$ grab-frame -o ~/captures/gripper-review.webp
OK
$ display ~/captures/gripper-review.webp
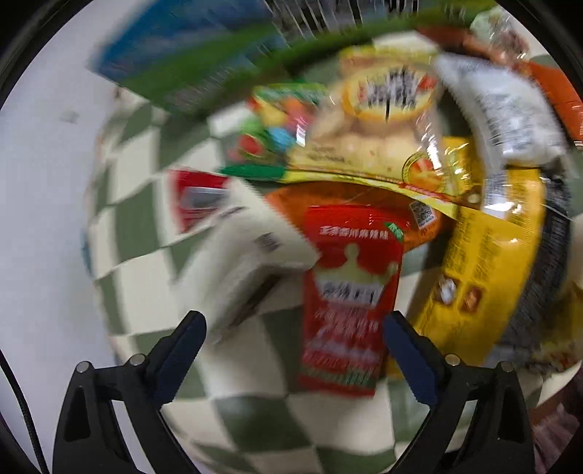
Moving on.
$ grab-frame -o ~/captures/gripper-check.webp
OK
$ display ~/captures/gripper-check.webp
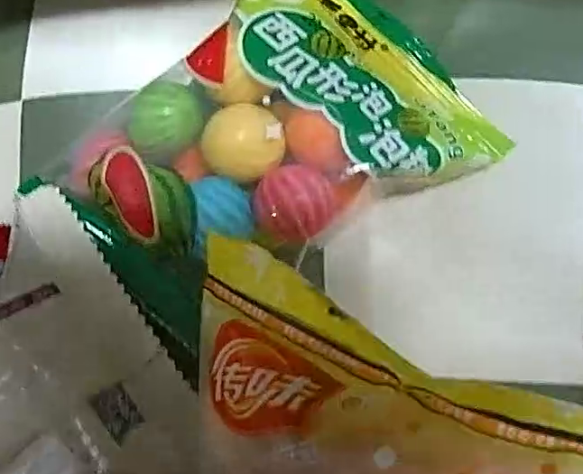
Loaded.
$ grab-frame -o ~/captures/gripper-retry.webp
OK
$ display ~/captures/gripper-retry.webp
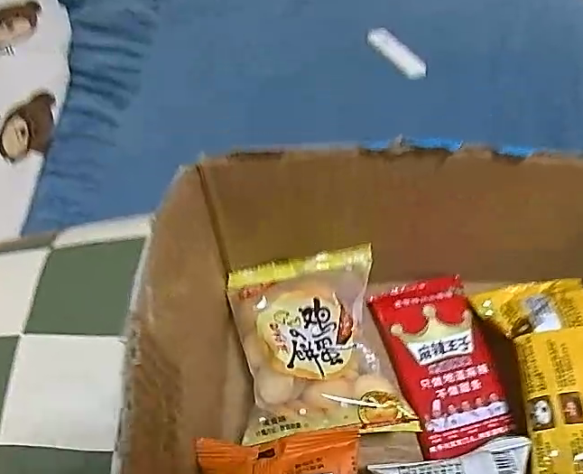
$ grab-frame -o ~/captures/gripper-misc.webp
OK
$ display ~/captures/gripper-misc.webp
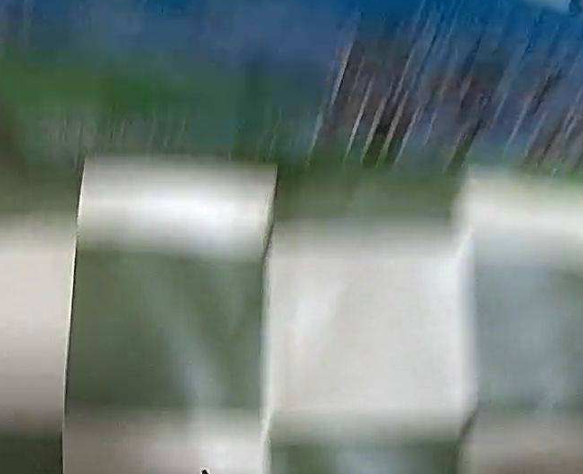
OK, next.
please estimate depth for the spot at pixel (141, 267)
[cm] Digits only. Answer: 22.5
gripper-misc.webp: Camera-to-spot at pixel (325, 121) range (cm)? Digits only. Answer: 23.5
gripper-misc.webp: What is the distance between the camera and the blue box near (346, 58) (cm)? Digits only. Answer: 19.8
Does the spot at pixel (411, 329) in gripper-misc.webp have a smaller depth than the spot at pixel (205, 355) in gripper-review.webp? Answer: no
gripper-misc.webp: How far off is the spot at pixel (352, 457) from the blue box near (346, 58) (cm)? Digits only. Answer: 15.5
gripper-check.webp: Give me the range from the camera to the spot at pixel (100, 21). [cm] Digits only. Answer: 12.3
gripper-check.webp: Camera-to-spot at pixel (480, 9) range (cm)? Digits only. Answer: 12.1
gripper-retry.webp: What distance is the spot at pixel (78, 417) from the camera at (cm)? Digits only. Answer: 28.8
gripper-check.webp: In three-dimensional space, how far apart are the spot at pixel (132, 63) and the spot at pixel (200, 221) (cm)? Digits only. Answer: 4.2
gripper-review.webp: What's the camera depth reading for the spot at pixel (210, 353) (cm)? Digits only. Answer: 15.5
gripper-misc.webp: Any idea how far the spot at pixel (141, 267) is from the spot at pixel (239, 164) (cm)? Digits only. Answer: 6.4
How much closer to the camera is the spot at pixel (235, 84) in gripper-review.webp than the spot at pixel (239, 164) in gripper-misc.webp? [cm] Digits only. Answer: 11.5
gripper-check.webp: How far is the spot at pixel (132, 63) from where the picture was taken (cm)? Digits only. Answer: 12.1
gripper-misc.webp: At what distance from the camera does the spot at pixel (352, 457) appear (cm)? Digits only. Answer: 20.8
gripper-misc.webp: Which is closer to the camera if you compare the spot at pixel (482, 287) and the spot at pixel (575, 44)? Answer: spot at pixel (575, 44)
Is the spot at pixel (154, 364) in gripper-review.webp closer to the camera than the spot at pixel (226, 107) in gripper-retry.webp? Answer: yes
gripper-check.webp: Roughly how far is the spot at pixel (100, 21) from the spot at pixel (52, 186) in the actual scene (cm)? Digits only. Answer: 4.1
